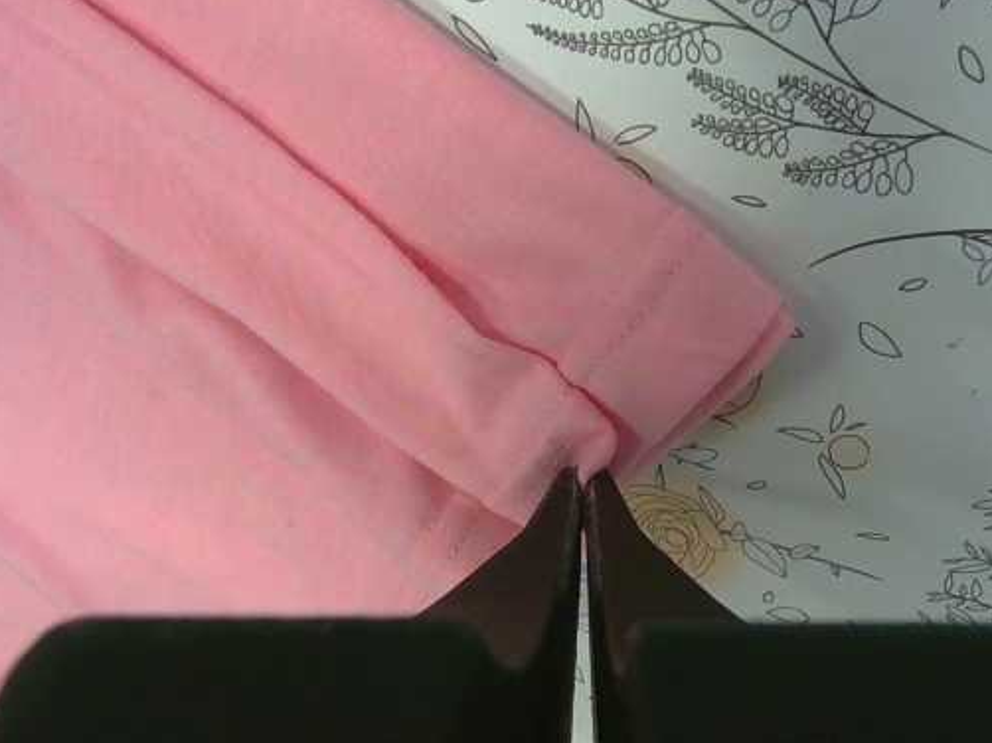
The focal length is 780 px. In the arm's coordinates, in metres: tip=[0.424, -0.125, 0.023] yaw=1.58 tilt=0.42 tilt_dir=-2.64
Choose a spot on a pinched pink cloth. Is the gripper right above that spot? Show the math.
Pinched pink cloth: pixel (305, 295)
Spot straight below the gripper: (592, 450)
Gap right in the image ≈ -0.057 m
Gap up in the image ≈ 0.030 m
Image right, in the arm's axes = (cos(yaw), sin(yaw)) = (cos(1.58), sin(1.58)) = (-0.009, 1.000)
Image up, in the arm's axes = (-sin(yaw), cos(yaw)) = (-1.000, -0.009)
Move = gap right × image right + gap up × image up = -0.057 × (-0.009, 1.000) + 0.030 × (-1.000, -0.009) = (-0.029, -0.057) m
New position = tip + move = (0.424, -0.125) + (-0.029, -0.057) = (0.395, -0.182) m
Length of the move = √((-0.029)² + (-0.057)²) = 0.064 m
Lined up (within 0.02 m)? 0.064 ≥ 0.02, so no
